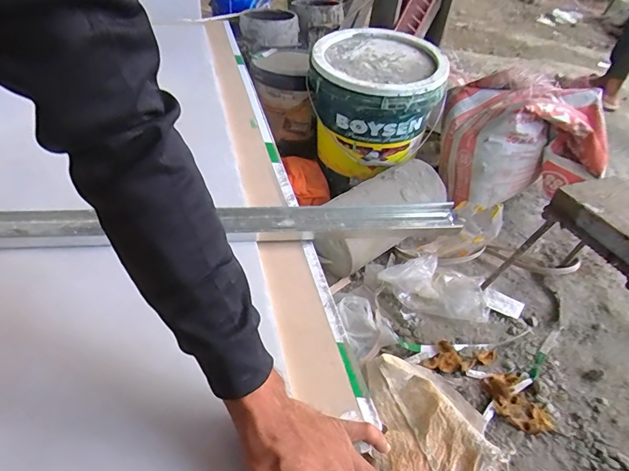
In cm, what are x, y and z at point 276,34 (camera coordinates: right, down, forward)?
(-10.3, -54.4, 111.4)

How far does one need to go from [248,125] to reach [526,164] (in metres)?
0.64

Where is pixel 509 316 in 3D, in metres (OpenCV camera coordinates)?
(0.388, 0.161, 0.790)

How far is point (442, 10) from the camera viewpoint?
131.6cm

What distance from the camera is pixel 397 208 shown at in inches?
23.43

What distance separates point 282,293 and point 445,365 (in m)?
0.38

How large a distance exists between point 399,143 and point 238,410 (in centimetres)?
75.2

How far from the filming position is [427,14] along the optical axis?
138.3cm

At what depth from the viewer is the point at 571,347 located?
74.1cm

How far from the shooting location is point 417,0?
1.46 m

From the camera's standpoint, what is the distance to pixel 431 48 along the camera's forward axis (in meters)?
0.92

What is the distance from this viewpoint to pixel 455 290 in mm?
815

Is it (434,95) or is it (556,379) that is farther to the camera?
(434,95)

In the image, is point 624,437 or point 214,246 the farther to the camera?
point 624,437

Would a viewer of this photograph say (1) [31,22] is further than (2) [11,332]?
No

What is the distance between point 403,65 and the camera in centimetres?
89.2

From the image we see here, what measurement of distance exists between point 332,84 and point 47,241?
0.58 metres

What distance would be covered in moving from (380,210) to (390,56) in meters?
0.49

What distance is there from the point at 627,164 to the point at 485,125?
786 millimetres

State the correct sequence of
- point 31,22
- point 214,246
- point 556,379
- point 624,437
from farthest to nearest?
point 556,379 > point 624,437 > point 214,246 > point 31,22

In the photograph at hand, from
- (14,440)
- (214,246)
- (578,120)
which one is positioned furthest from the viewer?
(578,120)

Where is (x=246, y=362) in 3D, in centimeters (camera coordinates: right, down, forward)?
(-5.2, 9.6, 30.5)

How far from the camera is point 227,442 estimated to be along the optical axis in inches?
13.47
